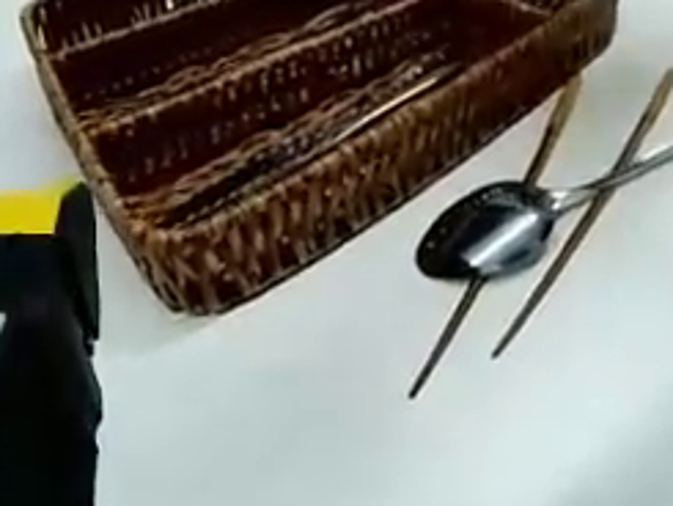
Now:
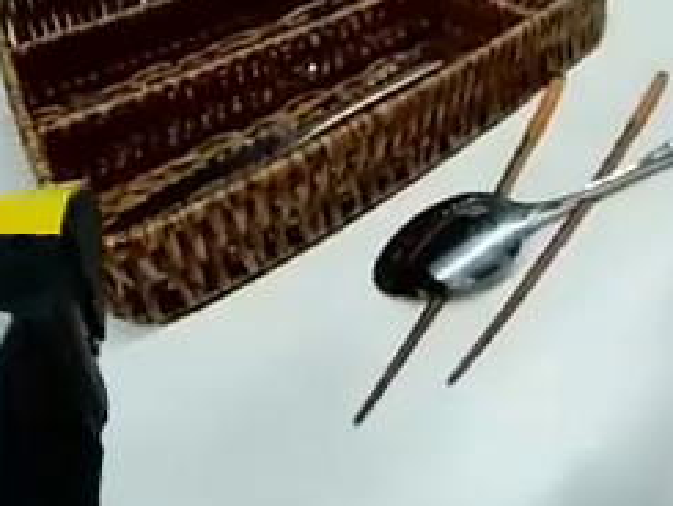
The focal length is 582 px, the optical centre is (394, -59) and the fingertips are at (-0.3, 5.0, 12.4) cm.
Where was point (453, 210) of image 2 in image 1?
[484, 200]
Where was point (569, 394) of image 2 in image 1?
[603, 365]
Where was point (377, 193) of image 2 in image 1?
[415, 184]
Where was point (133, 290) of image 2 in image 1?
[194, 281]
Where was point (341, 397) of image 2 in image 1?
[391, 375]
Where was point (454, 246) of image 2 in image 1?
[486, 234]
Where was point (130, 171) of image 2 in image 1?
[175, 171]
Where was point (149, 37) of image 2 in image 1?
[182, 42]
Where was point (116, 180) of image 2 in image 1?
[162, 179]
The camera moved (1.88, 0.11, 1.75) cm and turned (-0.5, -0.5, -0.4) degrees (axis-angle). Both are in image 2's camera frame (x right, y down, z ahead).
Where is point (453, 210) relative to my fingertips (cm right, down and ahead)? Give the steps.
Same point in image 1: (484, 200)
Lens distortion: too large to triangulate
Depth by eye: about 22.9 cm
Right of the camera: about 2.5 cm
Down from the camera: about 11.5 cm
From the fingertips = (right, down, depth) - fingertips = (2.5, 11.5, 22.9) - (-0.3, 5.0, 12.4) = (2.8, 6.5, 10.5) cm
Between the fingers? no
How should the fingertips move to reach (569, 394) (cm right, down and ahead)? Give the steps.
Same point in image 1: (603, 365)
Lens distortion: too large to triangulate
Depth by eye: about 15.2 cm
Right of the camera: about 6.2 cm
Down from the camera: about 16.0 cm
From the fingertips = (right, down, depth) - fingertips = (6.2, 16.0, 15.2) - (-0.3, 5.0, 12.4) = (6.5, 11.0, 2.8) cm
Between the fingers? no
